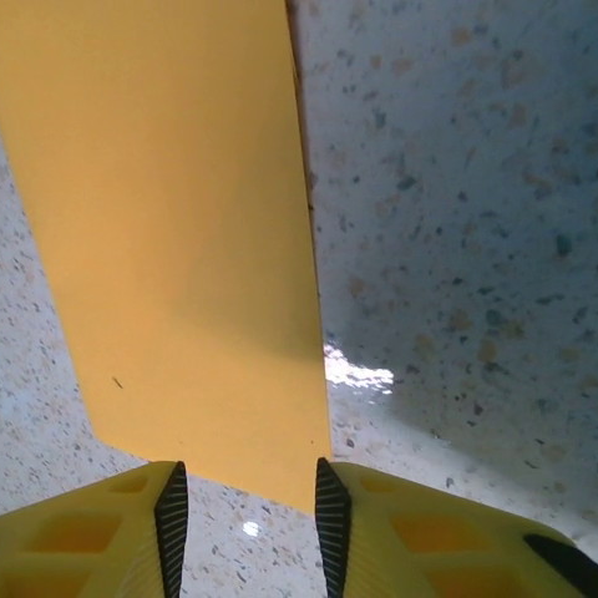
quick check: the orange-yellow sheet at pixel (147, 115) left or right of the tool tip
left
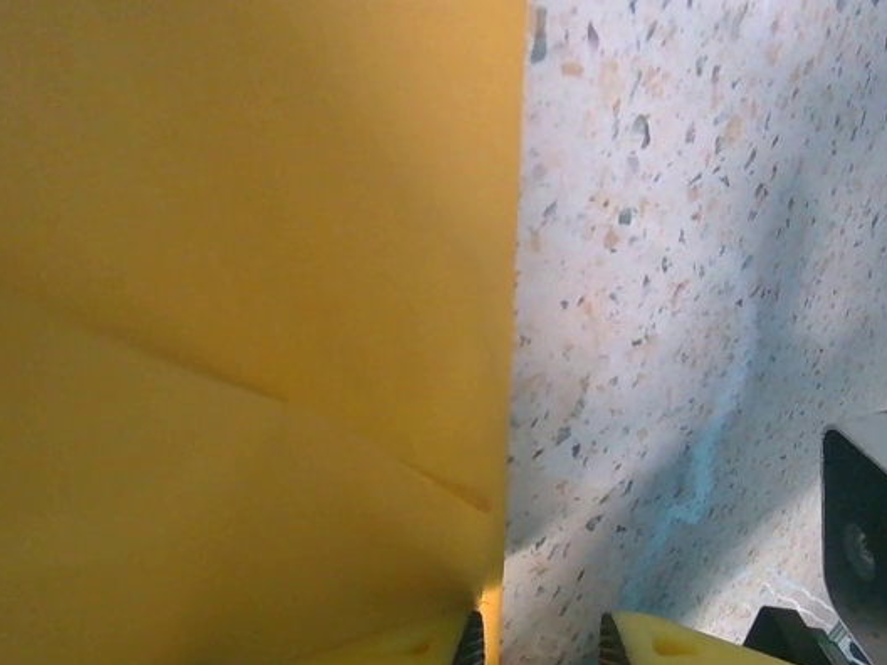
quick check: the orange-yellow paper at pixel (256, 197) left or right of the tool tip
left
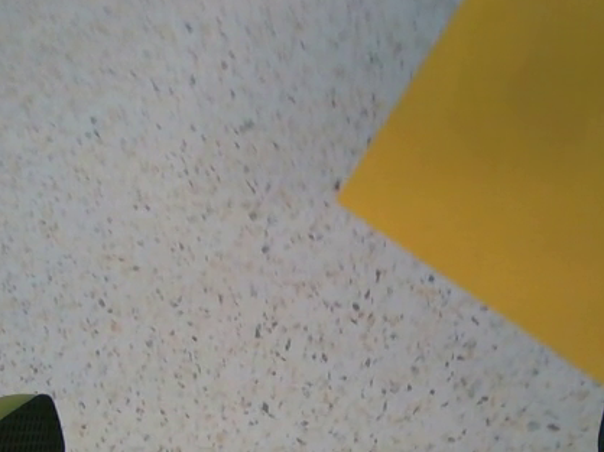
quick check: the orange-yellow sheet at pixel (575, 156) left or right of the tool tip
right
